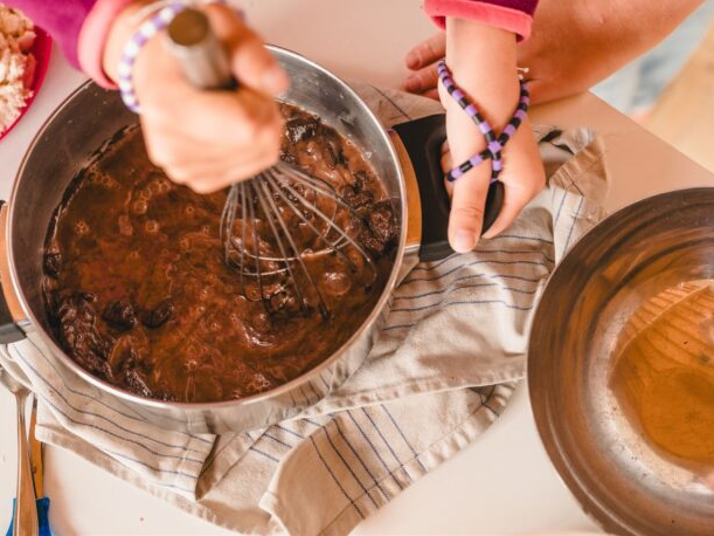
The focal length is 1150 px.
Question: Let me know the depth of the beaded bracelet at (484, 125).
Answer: 56.0 centimeters.

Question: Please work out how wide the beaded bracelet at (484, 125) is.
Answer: 6.3 centimeters.

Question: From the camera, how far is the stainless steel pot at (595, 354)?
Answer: 57.9 centimeters.

